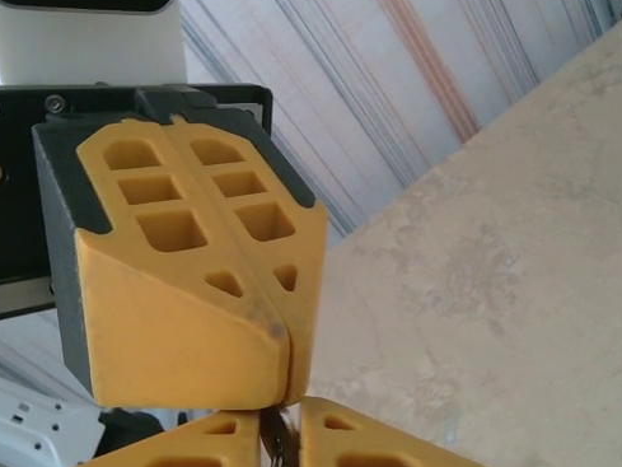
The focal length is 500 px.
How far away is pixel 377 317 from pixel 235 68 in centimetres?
35.1

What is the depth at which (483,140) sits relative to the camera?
65.7 cm

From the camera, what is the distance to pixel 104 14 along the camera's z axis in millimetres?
123

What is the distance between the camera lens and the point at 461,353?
450 mm

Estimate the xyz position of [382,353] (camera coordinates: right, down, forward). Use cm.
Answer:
(7.1, 12.0, 50.6)

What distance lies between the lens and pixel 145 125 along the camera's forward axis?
10.9 centimetres

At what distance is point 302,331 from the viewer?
0.081 metres

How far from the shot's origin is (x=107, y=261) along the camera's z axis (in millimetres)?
78

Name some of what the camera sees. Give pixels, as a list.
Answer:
- key (279, 465)

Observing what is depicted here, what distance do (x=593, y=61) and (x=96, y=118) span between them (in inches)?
26.90

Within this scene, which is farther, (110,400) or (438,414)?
(438,414)

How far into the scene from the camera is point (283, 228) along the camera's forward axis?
0.333ft

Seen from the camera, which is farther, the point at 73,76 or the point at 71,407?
the point at 71,407

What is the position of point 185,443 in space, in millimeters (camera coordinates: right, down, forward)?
(-19, 31, 73)

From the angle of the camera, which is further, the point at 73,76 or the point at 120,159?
the point at 73,76

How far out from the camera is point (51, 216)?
0.096 m
